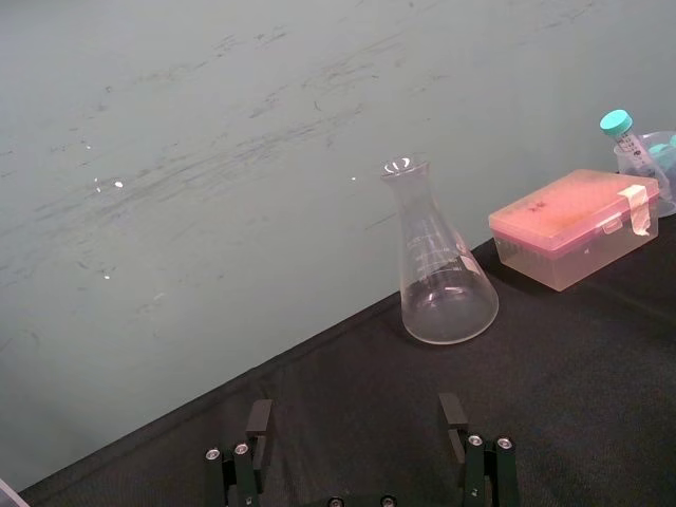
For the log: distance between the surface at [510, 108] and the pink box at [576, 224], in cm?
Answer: 40.8 cm
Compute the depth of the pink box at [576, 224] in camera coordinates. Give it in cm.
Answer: 32.2 cm
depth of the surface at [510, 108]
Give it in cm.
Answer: 66.2 cm
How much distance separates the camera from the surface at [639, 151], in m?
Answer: 0.348 m
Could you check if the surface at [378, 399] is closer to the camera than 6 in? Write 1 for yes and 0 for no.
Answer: 0
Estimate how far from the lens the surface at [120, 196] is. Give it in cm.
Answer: 54.0 cm
